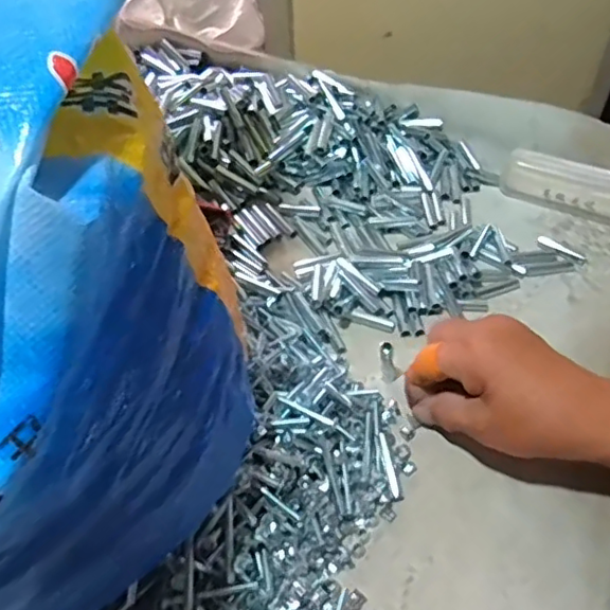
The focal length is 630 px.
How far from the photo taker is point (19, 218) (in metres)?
0.194

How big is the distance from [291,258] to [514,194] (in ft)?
0.789

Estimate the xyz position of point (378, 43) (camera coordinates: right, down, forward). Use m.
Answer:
(0.113, -0.395, 0.929)

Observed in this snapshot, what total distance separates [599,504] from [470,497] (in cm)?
8.8

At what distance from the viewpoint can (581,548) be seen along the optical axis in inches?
15.74

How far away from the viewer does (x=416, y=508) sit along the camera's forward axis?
0.427 meters

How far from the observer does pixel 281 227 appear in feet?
1.994

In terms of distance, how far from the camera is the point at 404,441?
1.503 feet

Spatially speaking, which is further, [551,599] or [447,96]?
[447,96]

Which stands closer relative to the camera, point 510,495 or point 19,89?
point 19,89

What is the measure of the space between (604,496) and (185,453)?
289 millimetres

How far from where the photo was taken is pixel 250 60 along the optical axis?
2.377 feet

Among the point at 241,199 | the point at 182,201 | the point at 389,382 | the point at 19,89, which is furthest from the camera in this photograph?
the point at 241,199

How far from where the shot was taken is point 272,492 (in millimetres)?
406

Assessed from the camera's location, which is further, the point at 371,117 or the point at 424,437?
the point at 371,117

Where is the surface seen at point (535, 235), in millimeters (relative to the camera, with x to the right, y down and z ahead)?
(223, -67, 583)

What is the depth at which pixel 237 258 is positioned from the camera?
22.79 inches

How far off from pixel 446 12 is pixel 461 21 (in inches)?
0.98

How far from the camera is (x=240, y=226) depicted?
23.79 inches

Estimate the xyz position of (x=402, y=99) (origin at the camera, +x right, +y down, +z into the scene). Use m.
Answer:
(0.107, -0.223, 0.663)

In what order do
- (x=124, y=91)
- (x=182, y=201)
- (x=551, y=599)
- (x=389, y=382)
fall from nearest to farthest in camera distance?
(x=124, y=91) → (x=182, y=201) → (x=551, y=599) → (x=389, y=382)

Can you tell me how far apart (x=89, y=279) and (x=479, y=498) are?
0.322 metres

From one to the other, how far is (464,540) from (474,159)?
0.400 m
